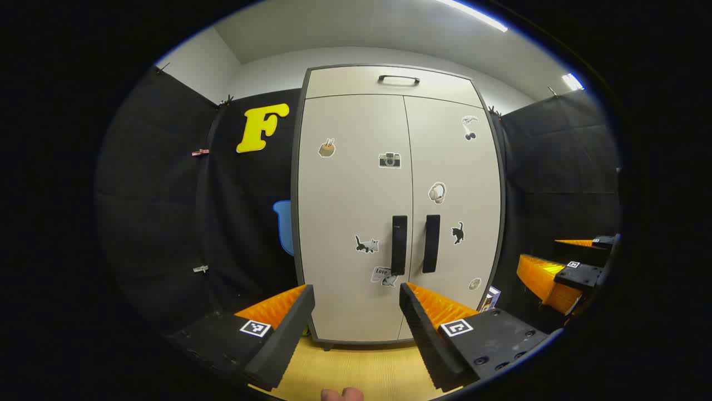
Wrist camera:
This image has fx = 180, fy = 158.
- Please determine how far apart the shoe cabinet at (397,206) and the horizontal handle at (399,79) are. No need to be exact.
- 40 centimeters
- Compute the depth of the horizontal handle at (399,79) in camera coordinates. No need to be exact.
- 38 centimeters
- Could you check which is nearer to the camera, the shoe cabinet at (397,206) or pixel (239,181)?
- The shoe cabinet at (397,206)
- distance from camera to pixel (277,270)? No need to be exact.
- 79 centimeters
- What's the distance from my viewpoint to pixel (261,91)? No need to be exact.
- 77 centimeters
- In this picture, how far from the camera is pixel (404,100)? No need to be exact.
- 38 centimeters
